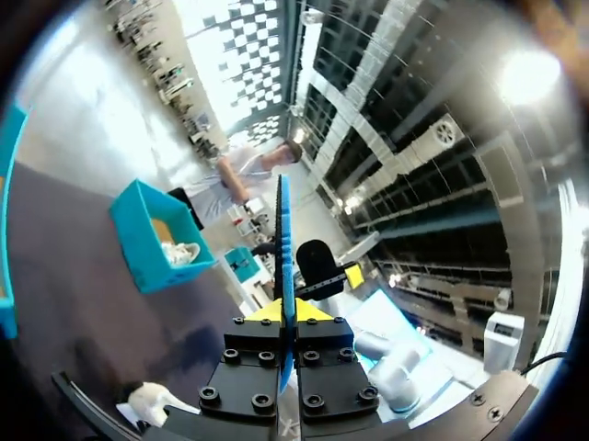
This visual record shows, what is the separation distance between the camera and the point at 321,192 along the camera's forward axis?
8.449 meters

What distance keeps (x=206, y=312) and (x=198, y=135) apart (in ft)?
25.537

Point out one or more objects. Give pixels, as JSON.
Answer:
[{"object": "insole", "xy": [283, 239]}]

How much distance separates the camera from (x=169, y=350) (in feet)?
1.134

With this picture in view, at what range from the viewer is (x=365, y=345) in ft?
1.698

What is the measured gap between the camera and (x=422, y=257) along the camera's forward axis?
5.615m

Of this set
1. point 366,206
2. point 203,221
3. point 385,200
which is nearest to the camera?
point 203,221

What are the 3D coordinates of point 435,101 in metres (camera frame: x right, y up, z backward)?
(3.240, 2.801, -2.824)

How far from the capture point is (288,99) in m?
7.261

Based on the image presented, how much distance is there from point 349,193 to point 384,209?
5.318 feet

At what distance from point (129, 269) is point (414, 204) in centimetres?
651.1

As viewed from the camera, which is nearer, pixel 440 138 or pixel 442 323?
pixel 440 138

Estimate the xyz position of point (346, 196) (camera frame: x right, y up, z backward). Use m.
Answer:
(2.229, 1.194, -7.830)

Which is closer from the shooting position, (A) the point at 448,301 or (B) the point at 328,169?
(A) the point at 448,301

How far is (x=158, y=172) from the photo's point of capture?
2875 mm

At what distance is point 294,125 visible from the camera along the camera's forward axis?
26.825 feet

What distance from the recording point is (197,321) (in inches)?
22.43

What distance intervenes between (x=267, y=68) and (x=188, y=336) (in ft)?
25.832
